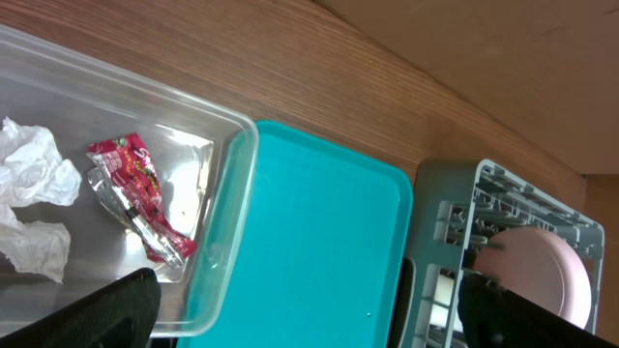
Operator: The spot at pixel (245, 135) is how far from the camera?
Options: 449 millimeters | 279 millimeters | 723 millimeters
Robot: 279 millimeters
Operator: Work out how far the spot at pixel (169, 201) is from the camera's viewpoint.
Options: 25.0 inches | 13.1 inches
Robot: 13.1 inches
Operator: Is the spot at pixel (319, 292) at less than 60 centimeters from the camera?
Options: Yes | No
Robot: Yes
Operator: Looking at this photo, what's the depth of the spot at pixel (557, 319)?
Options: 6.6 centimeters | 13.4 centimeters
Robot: 6.6 centimeters
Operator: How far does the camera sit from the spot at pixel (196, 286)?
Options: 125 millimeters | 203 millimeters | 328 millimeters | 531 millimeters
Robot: 328 millimeters
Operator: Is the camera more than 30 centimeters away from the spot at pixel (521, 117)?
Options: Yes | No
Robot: Yes
